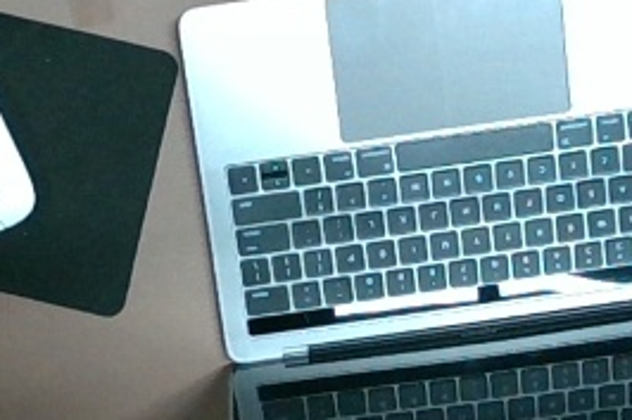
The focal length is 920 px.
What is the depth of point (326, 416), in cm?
46.9
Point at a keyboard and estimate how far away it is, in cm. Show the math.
Location: (590, 191)
Edges: (457, 135), (478, 285)
Size in the image = √((478 − 457)² + (285 − 135)²) = 151 px
True size ≈ 9.0 cm
Depth = focal length × true size ÷ size in the image = 920 × 9.0 ÷ 151 = 54.8 cm
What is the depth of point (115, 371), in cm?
56.1
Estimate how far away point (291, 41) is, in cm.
52.4
